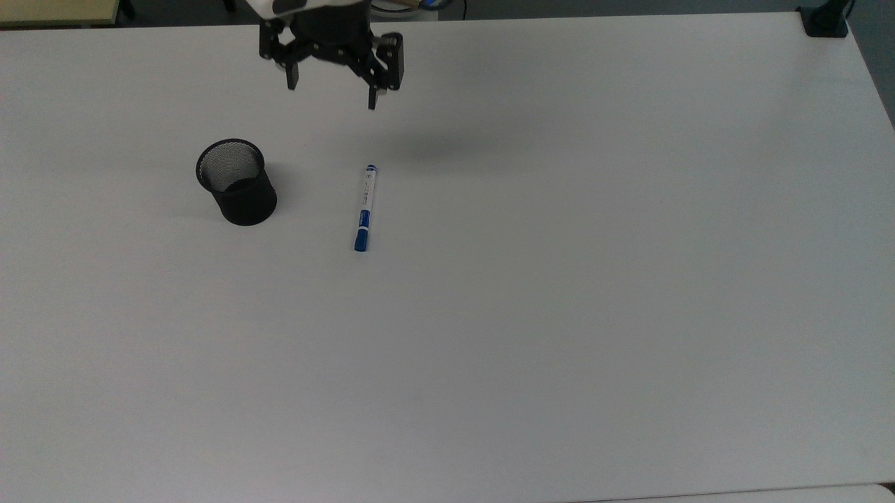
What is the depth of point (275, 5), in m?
0.52
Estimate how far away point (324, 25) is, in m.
0.58
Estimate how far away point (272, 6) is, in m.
0.52
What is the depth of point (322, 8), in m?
0.56
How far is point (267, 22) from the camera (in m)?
0.62
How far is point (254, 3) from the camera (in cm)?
51.2
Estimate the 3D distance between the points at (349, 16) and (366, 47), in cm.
5.6
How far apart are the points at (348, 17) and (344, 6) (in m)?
0.01
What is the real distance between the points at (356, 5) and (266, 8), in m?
0.09
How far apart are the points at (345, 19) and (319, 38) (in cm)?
3.4
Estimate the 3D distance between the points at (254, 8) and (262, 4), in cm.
0.8
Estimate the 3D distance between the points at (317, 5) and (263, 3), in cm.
6.0
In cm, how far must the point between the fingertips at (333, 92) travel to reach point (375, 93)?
5.7
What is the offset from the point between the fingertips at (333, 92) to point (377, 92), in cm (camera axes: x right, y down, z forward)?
5.4, 0.6, -2.5
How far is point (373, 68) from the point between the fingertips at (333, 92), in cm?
6.4
